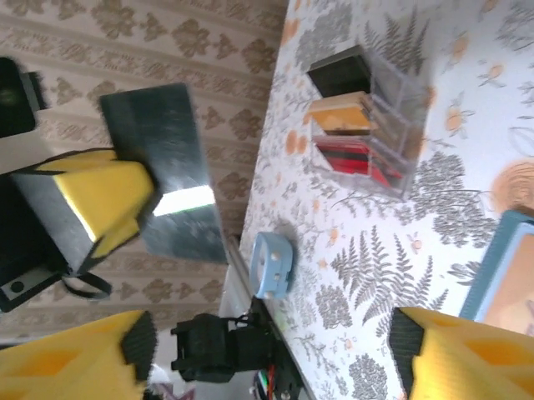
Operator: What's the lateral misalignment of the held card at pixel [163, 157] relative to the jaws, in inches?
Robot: Best guess: 1.9 in left.
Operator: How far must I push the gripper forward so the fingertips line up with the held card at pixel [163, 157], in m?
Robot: The held card at pixel [163, 157] is 0.072 m ahead.
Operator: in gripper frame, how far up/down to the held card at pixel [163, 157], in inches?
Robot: For the arm to point straight at the held card at pixel [163, 157], its up/down shift in gripper coordinates is 1.1 in up.
